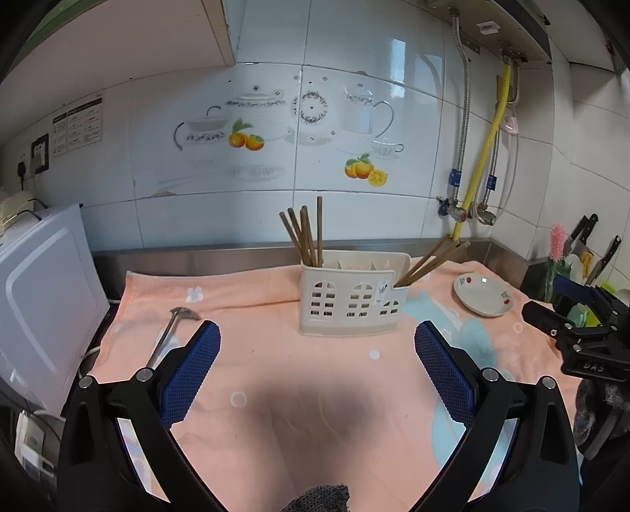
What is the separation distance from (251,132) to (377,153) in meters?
0.26

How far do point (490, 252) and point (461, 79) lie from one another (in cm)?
53.8

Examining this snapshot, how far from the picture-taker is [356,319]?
41.2 cm

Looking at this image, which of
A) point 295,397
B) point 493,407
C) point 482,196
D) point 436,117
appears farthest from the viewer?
point 482,196

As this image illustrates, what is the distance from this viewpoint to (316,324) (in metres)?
0.41

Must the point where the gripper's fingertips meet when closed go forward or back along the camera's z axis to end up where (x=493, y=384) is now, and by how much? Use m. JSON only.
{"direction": "back", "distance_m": 0.073}

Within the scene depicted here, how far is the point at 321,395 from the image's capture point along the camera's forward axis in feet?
1.02

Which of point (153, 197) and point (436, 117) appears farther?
point (436, 117)

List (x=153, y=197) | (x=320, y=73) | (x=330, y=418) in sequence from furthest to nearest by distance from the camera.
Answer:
(x=153, y=197)
(x=320, y=73)
(x=330, y=418)

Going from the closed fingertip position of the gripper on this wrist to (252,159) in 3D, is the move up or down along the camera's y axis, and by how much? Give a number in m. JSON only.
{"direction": "up", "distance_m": 0.210}

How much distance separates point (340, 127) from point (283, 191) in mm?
169

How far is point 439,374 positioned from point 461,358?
13 mm

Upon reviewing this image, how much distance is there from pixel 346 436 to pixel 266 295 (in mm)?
310

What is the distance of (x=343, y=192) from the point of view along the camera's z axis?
0.49m

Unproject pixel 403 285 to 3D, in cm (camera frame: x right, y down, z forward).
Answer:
(15.0, 5.4, 40.2)

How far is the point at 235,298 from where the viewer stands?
46.4 centimetres

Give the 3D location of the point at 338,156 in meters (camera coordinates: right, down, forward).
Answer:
(0.042, -0.193, 0.449)

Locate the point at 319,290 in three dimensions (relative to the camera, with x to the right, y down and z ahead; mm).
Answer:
(4, 56, 381)

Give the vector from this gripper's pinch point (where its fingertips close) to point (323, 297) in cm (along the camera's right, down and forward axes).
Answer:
(1.0, 3.5, 25.8)

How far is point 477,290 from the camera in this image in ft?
1.85

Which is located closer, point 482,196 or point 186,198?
point 186,198

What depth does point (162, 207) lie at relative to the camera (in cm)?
40.4

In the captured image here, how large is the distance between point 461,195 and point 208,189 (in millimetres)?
616

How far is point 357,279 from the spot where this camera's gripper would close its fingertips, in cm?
24.9

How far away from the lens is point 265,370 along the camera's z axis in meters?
0.34

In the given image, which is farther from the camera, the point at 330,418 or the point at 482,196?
the point at 482,196

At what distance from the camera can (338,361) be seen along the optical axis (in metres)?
0.37
